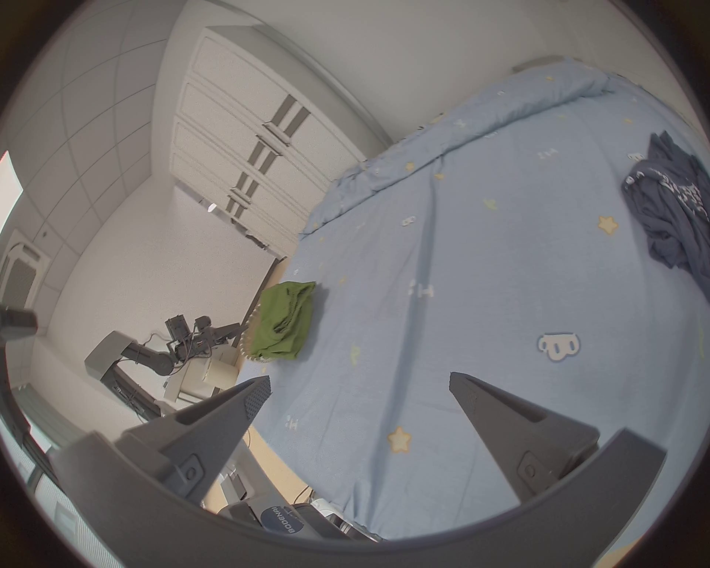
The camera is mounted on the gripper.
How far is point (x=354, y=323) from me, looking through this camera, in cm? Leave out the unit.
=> 41.4
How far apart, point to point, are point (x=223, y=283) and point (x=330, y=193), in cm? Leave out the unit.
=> 288.6
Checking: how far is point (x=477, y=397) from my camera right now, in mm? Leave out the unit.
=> 69
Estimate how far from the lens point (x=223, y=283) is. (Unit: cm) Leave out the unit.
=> 293.4
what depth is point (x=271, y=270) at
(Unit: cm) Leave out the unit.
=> 366.1
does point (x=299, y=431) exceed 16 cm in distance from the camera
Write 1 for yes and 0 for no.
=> 1
